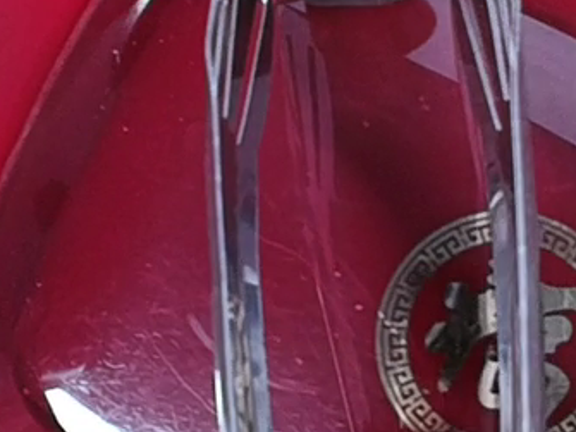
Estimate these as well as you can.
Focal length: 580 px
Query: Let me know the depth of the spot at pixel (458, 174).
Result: approximately 4.8 inches
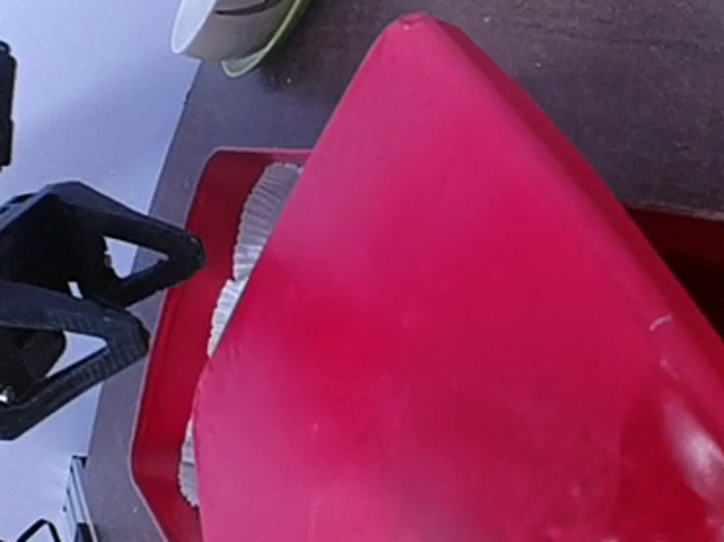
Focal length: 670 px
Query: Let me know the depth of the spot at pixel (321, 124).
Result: approximately 14.6 inches
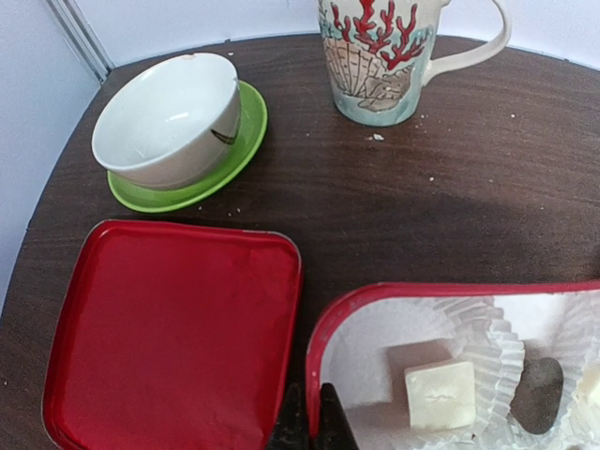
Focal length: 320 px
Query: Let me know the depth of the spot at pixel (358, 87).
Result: approximately 8.2 inches
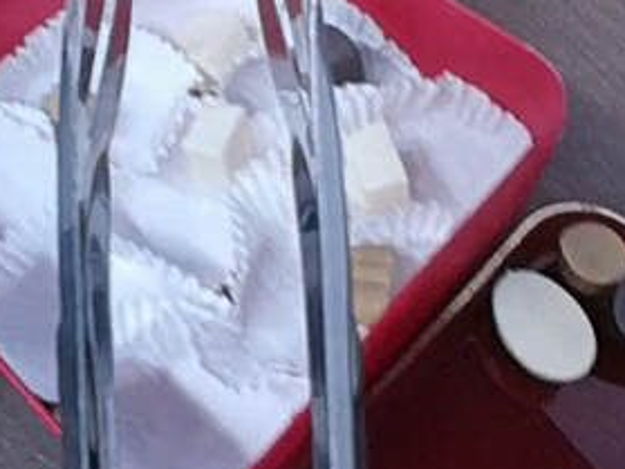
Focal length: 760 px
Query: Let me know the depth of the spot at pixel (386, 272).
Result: approximately 9.2 inches
